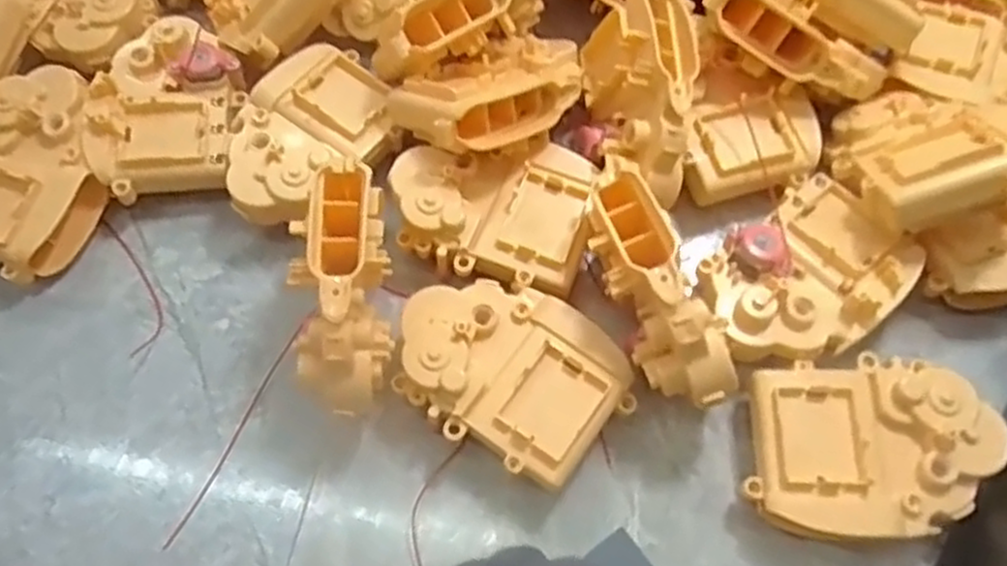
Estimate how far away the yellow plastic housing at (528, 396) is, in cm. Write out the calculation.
Opposite edges: (408, 298), (628, 413)
Real span ≈ 10.9 cm
Apparent span = √((628 - 408)² + (413 - 298)²) = 248 px
Focal length ≈ 770 px
Depth = focal length × real span / apparent span = 770 × 10.9 / 248 = 33.8 cm
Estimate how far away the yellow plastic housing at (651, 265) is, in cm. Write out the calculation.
Opposite edges: (606, 160), (726, 398)
Real span ≈ 11.2 cm
Apparent span = √((726 - 606)² + (398 - 160)²) = 267 px
Depth = focal length × real span / apparent span = 770 × 11.2 / 267 = 32.3 cm
